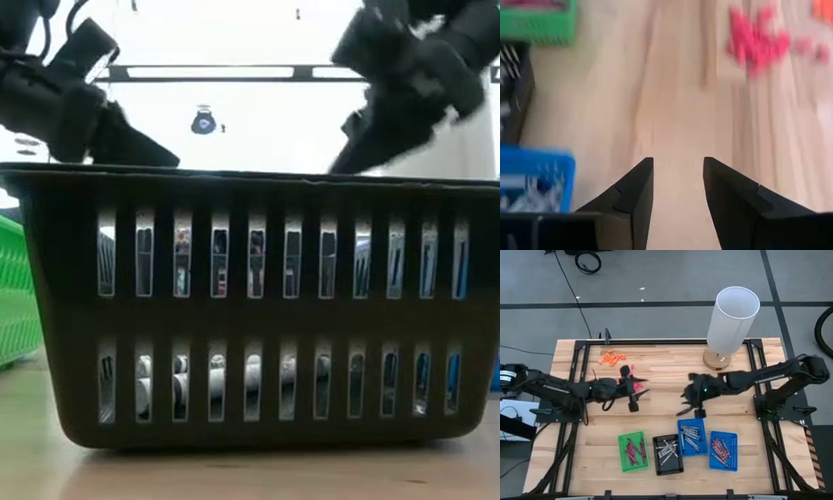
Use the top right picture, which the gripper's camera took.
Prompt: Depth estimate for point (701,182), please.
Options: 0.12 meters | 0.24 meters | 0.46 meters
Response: 0.24 meters

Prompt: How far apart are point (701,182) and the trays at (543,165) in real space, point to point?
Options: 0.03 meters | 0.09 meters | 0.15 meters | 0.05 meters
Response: 0.15 meters

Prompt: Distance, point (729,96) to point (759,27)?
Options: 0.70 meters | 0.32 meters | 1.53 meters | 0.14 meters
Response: 0.14 meters

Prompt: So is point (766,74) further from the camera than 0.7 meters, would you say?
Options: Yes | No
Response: No

